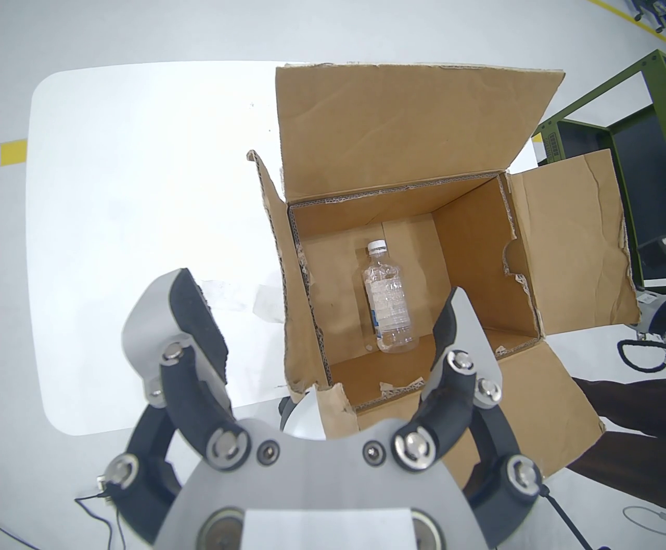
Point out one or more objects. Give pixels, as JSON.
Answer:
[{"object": "single water bottle", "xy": [389, 301]}]

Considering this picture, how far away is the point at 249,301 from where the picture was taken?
404 millimetres

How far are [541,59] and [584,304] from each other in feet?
5.374

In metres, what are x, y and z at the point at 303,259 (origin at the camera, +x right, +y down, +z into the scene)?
(-0.022, -0.021, 0.274)

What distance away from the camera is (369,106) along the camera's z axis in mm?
203

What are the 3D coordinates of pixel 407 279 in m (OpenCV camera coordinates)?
(0.154, 0.002, 0.461)

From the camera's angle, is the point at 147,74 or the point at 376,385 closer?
the point at 376,385

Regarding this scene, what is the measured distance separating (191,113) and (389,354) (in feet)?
1.707

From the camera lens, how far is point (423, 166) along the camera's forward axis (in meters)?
0.281

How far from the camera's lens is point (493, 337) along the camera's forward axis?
366mm

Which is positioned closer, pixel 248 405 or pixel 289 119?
pixel 289 119

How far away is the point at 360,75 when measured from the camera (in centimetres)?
18.0

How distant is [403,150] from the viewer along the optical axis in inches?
9.93

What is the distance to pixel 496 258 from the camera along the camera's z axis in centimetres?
36.9

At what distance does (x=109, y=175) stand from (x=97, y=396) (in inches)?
13.31

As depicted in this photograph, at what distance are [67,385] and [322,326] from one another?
1.295ft

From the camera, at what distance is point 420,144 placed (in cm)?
25.2
